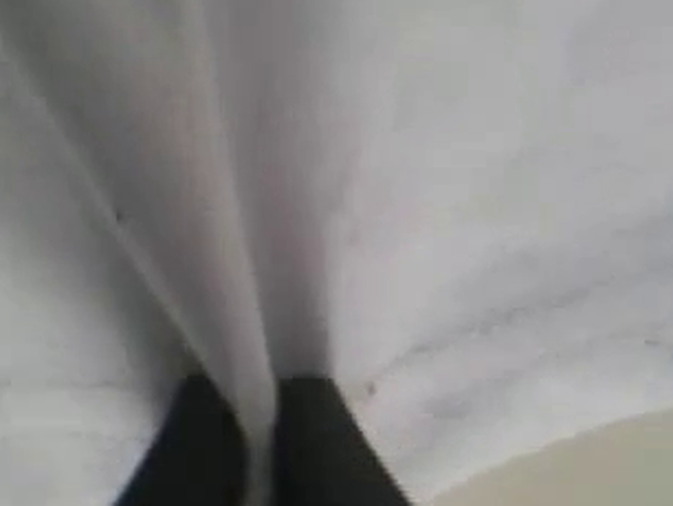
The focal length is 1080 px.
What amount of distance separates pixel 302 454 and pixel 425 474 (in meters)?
0.045

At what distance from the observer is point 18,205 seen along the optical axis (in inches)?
4.53

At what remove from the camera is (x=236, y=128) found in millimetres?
115

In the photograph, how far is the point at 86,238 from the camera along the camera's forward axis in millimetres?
118

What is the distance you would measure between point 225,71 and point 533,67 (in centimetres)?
3.5

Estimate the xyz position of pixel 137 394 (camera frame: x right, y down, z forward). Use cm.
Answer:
(-2.3, 1.7, 12.7)

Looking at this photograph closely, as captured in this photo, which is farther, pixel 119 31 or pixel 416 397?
pixel 416 397

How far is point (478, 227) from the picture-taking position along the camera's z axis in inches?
5.13

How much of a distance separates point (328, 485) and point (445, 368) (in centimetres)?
4.6

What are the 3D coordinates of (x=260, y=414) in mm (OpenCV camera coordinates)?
(-8, 16, 111)

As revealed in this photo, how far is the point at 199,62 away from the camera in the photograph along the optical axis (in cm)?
11.1

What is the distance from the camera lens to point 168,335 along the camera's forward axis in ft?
0.409

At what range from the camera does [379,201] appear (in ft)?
0.407

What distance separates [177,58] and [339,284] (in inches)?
1.32

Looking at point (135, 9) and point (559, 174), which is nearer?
point (135, 9)

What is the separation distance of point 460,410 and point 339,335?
2.0 centimetres

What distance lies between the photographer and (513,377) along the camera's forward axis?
140 mm

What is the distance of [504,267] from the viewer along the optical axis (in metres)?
0.134

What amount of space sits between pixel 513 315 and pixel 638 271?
0.017m

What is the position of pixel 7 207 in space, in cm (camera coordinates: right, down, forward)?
(-3.5, -0.5, 11.5)
